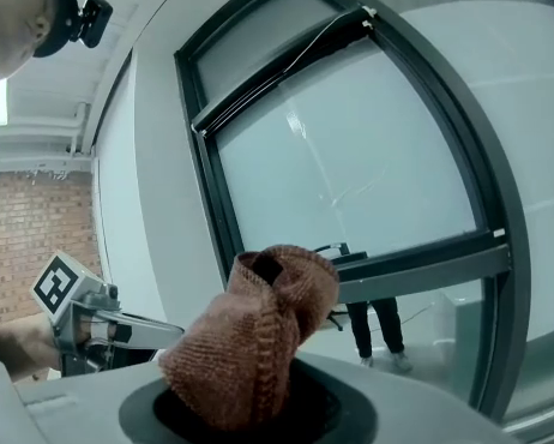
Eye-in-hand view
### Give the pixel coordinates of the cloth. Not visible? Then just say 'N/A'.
(254, 327)

